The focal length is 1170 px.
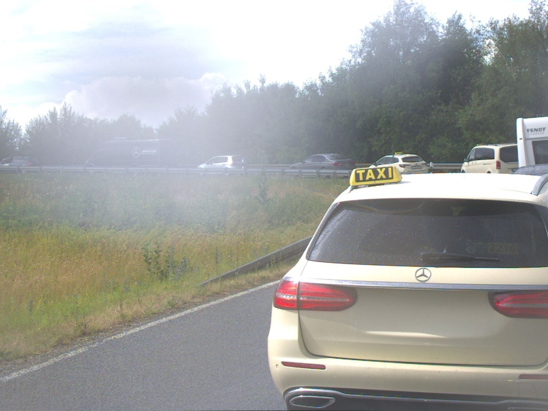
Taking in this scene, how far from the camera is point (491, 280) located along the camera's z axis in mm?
5599

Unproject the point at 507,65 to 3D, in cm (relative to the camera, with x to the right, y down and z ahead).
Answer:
(1441, -858, 7237)

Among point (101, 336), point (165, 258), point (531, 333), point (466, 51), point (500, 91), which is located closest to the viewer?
point (531, 333)

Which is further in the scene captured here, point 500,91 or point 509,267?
point 500,91

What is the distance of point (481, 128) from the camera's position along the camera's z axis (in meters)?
71.0

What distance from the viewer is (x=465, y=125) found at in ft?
236

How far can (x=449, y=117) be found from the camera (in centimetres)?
7190

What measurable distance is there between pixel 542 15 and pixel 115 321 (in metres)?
63.2

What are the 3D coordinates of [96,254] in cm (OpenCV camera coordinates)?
(-308, 84, 2035)

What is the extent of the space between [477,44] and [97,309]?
67.5 m

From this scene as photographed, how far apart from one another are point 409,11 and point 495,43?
6.48 m

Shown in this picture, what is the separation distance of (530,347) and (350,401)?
90cm

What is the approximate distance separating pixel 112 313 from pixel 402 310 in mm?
7226

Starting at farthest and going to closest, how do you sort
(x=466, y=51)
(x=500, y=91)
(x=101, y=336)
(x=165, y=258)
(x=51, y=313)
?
(x=466, y=51) > (x=500, y=91) > (x=165, y=258) > (x=51, y=313) > (x=101, y=336)

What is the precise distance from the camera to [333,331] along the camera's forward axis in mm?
5770

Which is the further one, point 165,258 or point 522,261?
point 165,258

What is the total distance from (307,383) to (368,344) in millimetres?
355

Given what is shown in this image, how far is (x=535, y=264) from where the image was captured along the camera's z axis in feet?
17.2

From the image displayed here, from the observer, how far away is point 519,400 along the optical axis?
214 inches

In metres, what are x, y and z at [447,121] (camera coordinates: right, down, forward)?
(10.78, -5.15, 72.70)

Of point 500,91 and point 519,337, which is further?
point 500,91

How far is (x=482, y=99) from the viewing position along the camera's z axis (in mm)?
76948

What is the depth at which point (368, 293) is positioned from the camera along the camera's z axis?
5659 millimetres
